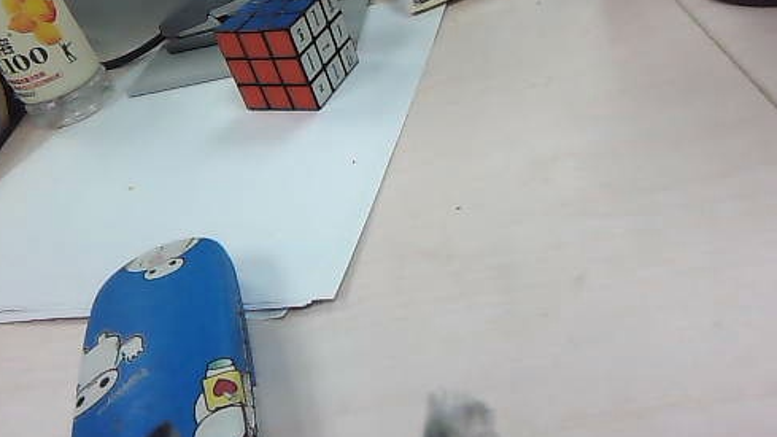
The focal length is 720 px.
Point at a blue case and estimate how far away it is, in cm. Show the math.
Position in the image: (164, 355)
Edge pixels: (78, 386), (253, 386)
Size in pixels = 253 - 78 = 175 px
Physical size ~ 6.5 cm
Depth = focal length * physical size / size in pixels = 720 * 6.5 / 175 = 26.7 cm
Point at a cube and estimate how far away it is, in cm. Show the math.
Position in the image: (288, 50)
Edge pixels: (230, 73), (346, 28)
Size in pixels = sqrt((346 - 230)**2 + (73 - 28)**2) = 124 px
Physical size ~ 7.8 cm
Depth = focal length * physical size / size in pixels = 720 * 7.8 / 124 = 45.3 cm
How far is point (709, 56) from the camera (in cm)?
36.4
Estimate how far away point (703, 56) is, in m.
0.366
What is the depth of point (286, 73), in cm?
43.3
